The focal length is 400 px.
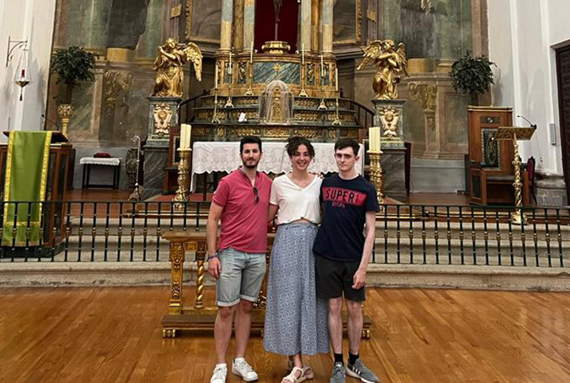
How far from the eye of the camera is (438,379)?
259 centimetres

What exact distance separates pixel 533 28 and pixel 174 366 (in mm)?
10290

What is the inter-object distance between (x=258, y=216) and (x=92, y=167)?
378 inches

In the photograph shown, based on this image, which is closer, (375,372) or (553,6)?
(375,372)

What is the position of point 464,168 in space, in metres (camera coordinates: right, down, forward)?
(4.82, -0.63, 10.70)

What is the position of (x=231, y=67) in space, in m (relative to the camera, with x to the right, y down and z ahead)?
(-1.41, -3.26, 10.52)

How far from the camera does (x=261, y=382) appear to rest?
101 inches

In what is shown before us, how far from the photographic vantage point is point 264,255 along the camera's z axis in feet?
8.52

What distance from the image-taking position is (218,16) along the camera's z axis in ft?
41.0

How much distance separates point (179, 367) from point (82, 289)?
237 cm

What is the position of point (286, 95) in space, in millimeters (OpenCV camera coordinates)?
(45, -2225, 9251)

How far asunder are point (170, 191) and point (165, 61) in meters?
2.71

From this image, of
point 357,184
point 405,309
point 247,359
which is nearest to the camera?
point 357,184

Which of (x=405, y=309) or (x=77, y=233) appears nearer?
(x=405, y=309)

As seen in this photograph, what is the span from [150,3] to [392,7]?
712 cm

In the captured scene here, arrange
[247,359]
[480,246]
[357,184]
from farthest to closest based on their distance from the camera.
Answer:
[480,246], [247,359], [357,184]

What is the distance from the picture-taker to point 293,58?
10624 mm

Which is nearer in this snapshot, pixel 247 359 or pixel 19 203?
pixel 247 359

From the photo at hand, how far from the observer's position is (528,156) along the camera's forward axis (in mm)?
9161

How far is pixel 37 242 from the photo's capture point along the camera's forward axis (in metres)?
4.87

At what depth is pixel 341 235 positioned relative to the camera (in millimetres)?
2424

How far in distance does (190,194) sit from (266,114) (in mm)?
2870

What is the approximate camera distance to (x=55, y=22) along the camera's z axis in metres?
11.0
